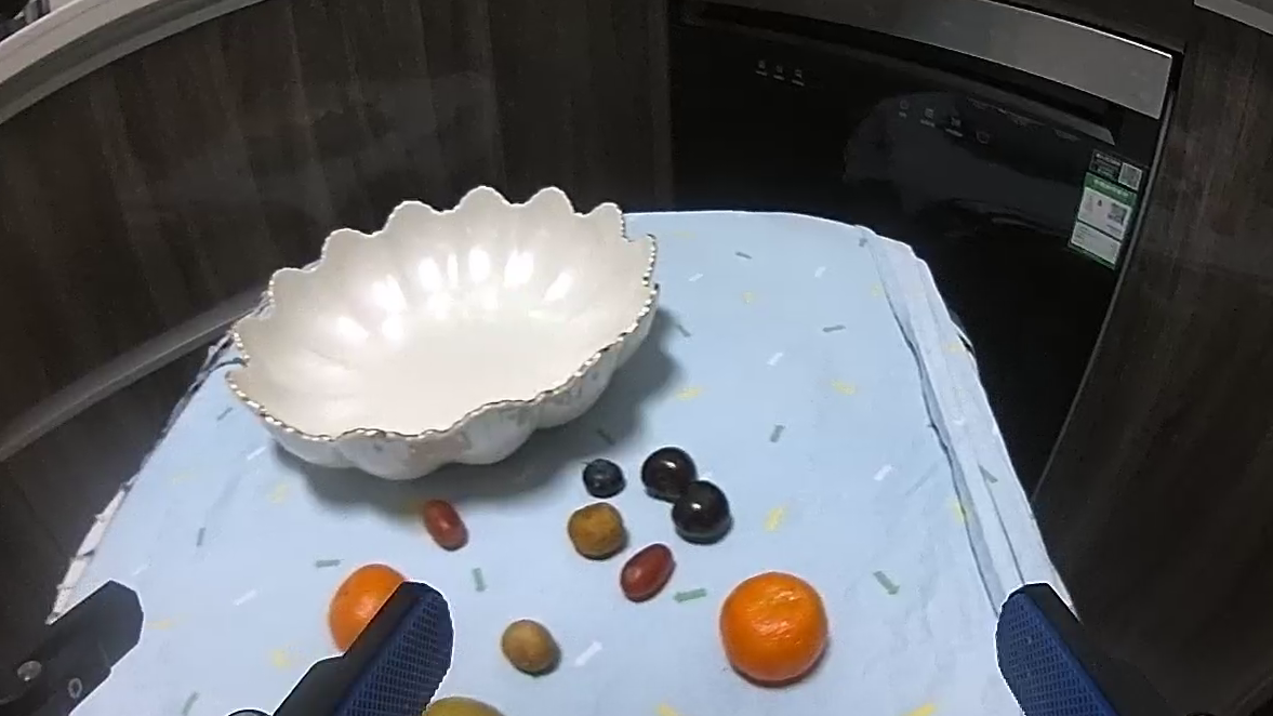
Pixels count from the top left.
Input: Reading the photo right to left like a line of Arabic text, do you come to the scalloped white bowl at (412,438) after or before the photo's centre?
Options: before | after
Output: after
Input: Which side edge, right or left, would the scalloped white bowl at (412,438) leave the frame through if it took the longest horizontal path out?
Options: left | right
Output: right
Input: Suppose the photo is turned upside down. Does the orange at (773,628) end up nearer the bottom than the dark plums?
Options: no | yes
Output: no
